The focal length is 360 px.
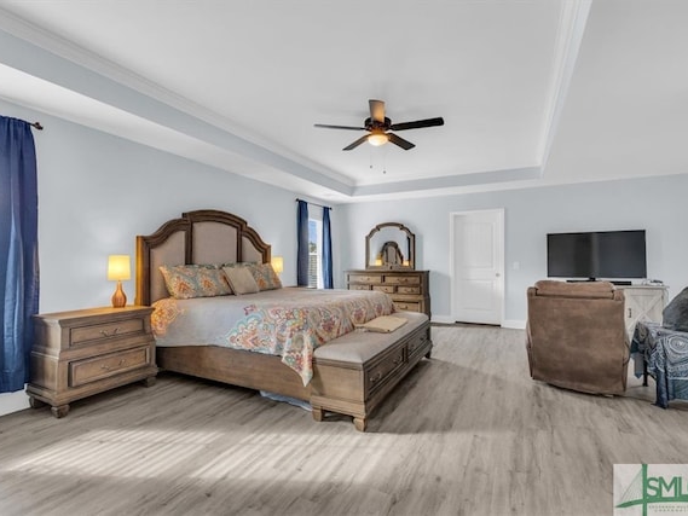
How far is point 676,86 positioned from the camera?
8.47 feet

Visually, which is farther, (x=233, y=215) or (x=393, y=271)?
(x=393, y=271)

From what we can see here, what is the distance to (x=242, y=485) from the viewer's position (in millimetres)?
2013

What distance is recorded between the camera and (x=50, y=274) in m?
3.23

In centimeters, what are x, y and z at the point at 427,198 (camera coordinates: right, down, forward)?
(163, -115, 699)

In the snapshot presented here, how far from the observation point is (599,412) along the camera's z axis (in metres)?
2.82

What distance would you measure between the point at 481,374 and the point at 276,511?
271cm

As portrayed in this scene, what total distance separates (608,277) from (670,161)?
1.78 metres

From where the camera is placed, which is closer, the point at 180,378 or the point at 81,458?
the point at 81,458

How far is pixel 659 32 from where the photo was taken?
6.40ft

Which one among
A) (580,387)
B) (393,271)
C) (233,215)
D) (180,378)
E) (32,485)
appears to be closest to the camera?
(32,485)

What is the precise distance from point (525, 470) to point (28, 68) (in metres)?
4.12

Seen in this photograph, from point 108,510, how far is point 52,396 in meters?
1.54

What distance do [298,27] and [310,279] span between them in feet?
16.7

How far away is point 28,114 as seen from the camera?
3.10 metres

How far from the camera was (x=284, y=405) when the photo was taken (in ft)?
10.1

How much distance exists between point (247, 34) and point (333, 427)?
287 cm

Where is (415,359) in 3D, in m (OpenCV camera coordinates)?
(0.76, 1.08, 3.81)

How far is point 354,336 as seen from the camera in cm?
315

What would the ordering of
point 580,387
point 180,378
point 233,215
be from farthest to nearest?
1. point 233,215
2. point 180,378
3. point 580,387

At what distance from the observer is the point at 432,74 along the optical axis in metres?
2.98

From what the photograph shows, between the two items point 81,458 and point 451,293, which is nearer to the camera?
point 81,458

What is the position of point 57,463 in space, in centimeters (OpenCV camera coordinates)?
(-174, 125, 223)
